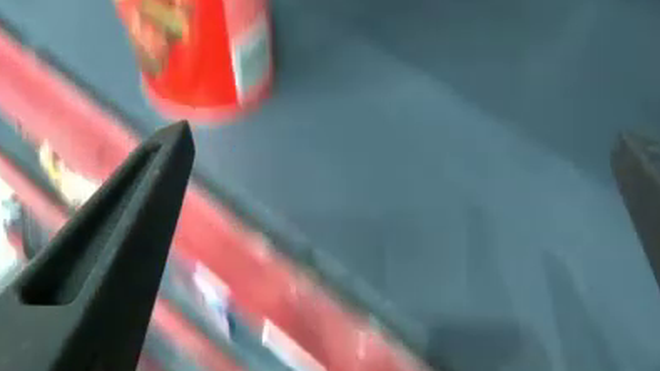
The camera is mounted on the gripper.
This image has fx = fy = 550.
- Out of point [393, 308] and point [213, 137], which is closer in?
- point [393, 308]
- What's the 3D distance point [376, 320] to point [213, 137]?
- 12.3 cm
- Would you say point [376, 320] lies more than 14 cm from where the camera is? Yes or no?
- yes
